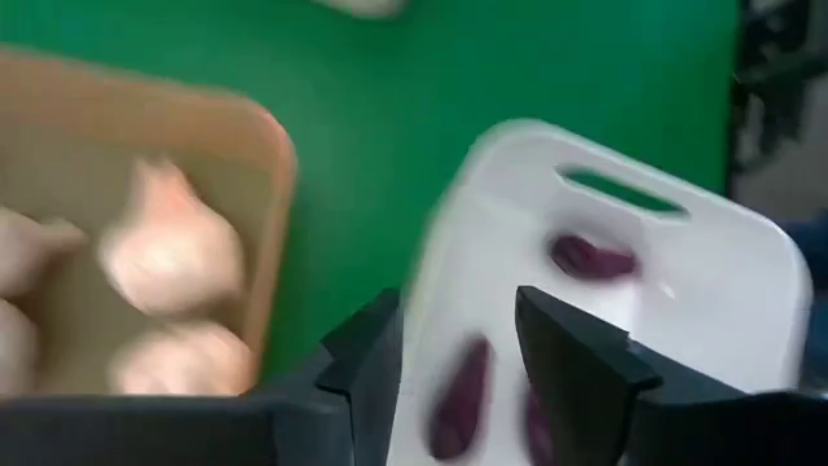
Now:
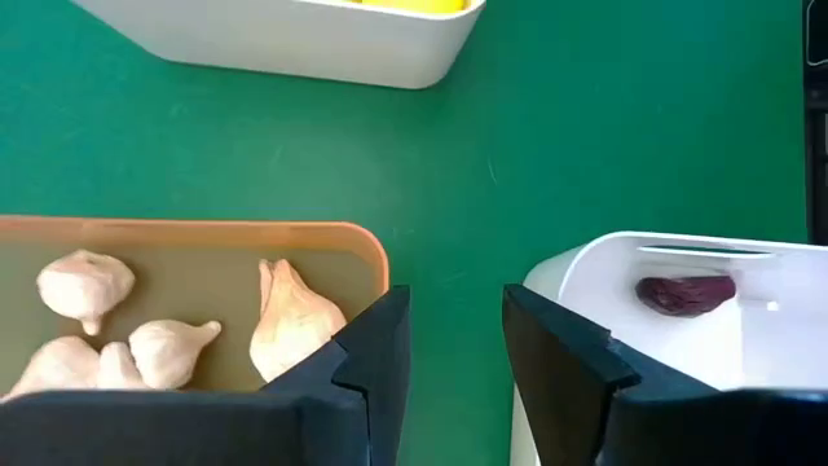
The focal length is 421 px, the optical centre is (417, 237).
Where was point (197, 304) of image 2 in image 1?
[47, 200]
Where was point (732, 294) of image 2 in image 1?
[638, 269]
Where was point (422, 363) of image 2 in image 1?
[316, 307]
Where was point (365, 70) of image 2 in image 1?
out of view
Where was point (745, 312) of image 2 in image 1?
[645, 293]
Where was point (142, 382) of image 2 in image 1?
out of view
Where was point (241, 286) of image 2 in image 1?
[111, 186]
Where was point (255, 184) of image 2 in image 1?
[152, 74]
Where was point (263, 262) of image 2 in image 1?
[141, 156]
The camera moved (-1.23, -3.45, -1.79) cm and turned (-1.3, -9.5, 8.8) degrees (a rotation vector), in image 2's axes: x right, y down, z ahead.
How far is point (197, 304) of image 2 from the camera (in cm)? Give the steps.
Same point in image 1: (47, 200)
Lens distortion: small
With the camera's turn undone = (47, 200) rotated by (1.3, 9.5, -8.8) degrees = (154, 241)
Shift in y = 241 - 304 = -63 px
Pixels from centre = 241 - 237 = 4 px
Depth = (focal length × move down - pixels from centre × move ahead) / shift = (421 × (-3.45) - 4 × (-1.79)) / (-63) = (-1452.45 - (-7.16)) / (-63) = -1445.29 / (-63) = 22.9 cm
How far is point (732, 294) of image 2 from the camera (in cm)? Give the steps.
Same point in image 1: (638, 269)
Lens distortion: small
With the camera's turn undone = (638, 269) rotated by (1.3, 9.5, -8.8) degrees = (738, 219)
Shift in y = 219 - 294 = -75 px
Pixels from centre = 219 - 237 = -18 px
Depth = (focal length × move down - pixels from centre × move ahead) / shift = (421 × (-3.45) - (-18) × (-1.79)) / (-75) = (-1452.45 - 32.22) / (-75) = -1484.67 / (-75) = 19.8 cm
